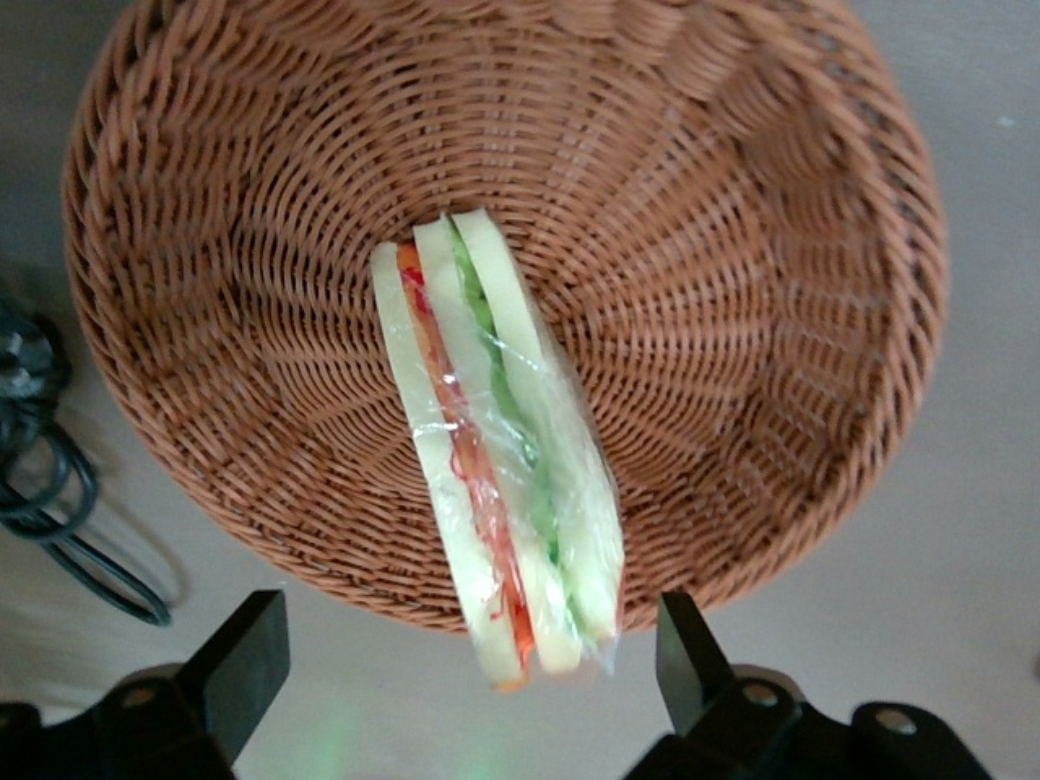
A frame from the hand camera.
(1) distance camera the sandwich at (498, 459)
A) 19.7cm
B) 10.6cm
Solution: A
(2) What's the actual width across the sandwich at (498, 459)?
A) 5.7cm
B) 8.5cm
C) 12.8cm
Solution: A
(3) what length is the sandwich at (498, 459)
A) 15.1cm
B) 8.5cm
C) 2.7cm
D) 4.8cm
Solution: A
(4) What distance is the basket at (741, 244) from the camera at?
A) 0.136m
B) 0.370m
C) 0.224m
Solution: C
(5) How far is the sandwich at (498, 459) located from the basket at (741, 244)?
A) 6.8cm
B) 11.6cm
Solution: B
